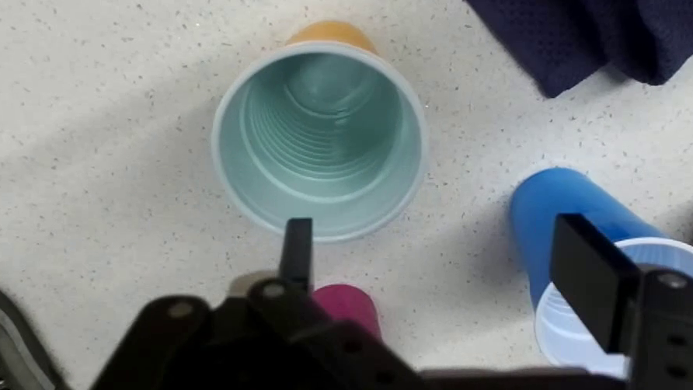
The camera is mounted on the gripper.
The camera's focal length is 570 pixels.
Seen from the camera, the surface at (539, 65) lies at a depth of 35 centimeters.
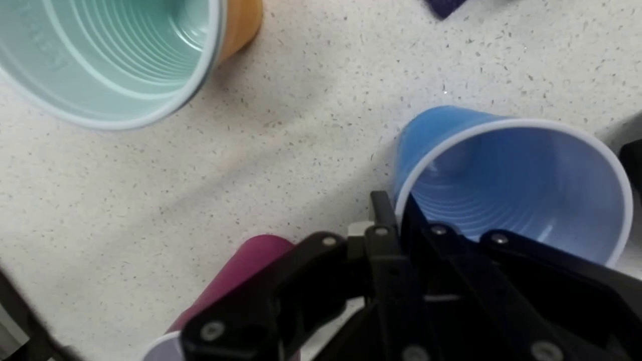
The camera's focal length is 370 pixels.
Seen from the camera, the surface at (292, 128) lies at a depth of 26 centimeters.
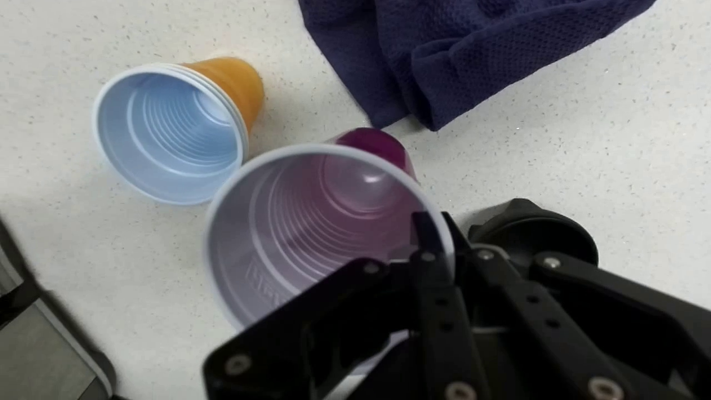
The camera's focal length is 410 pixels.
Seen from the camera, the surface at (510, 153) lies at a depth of 39 centimeters.
